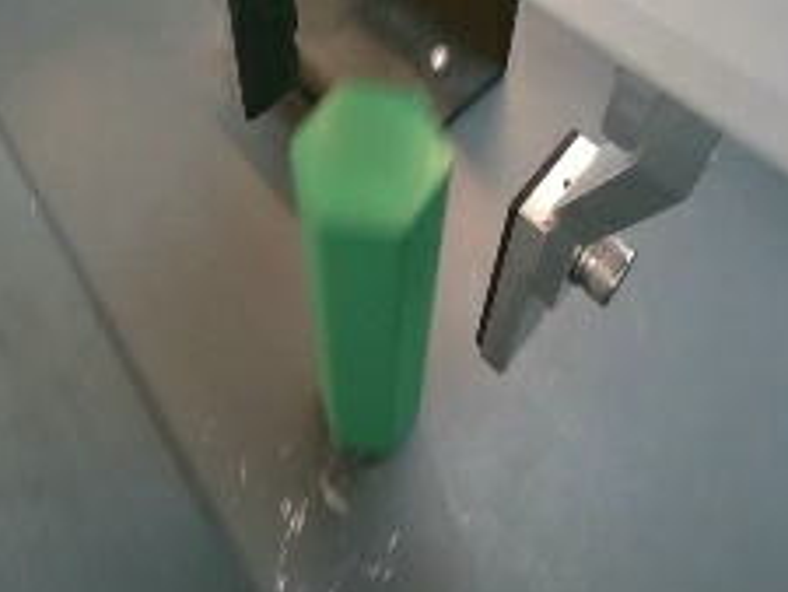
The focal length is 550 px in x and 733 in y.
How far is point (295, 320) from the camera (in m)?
0.235
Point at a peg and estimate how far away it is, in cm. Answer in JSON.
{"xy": [376, 274], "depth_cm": 13.8}
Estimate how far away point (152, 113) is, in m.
0.294
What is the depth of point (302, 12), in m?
0.316
